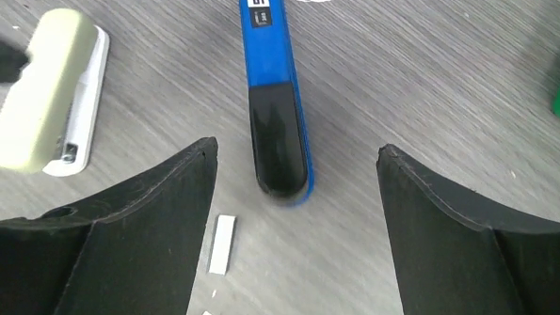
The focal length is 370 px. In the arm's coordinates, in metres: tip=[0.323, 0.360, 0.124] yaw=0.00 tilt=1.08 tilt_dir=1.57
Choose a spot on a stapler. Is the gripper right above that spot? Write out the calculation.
Stapler: at (49, 110)
Where the gripper would land: (297, 157)
Error right in the picture ≈ -0.142 m
Error up in the picture ≈ 0.027 m
Picture right, in the arm's axes = (cos(yaw), sin(yaw)) = (cos(0.00), sin(0.00)) = (1.000, 0.000)
Picture up, in the arm's axes = (-sin(yaw), cos(yaw)) = (0.000, 1.000)
Move = error right × picture right + error up × picture up = -0.142 × (1.000, 0.000) + 0.027 × (0.000, 1.000) = (-0.142, 0.027) m
Goal = tip + move = (0.323, 0.360) + (-0.142, 0.027) = (0.181, 0.387) m
Length of the move = √((-0.142)² + 0.027²) = 0.145 m
Lined up (within 0.02 m)? 0.145 ≥ 0.02, so no
